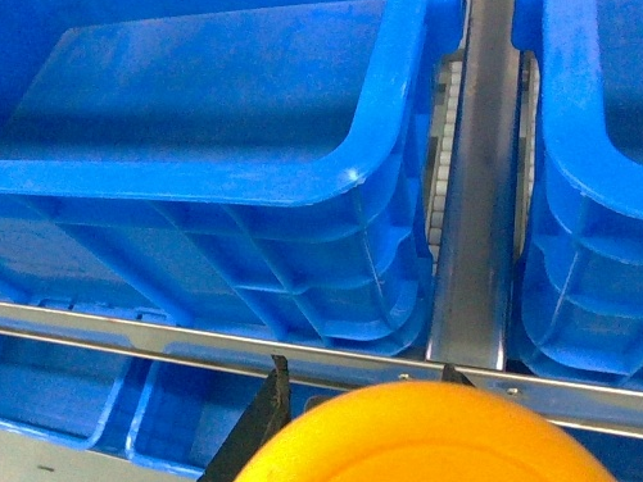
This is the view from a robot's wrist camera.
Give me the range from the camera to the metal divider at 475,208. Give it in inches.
11.6
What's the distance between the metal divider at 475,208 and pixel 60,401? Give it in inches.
34.3
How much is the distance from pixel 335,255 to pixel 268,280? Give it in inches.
1.6
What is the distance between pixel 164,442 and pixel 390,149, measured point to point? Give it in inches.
28.5
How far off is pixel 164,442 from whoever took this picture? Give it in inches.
29.3
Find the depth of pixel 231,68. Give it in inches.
17.5
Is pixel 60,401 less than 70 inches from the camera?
yes
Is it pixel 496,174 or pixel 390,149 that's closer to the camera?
pixel 390,149
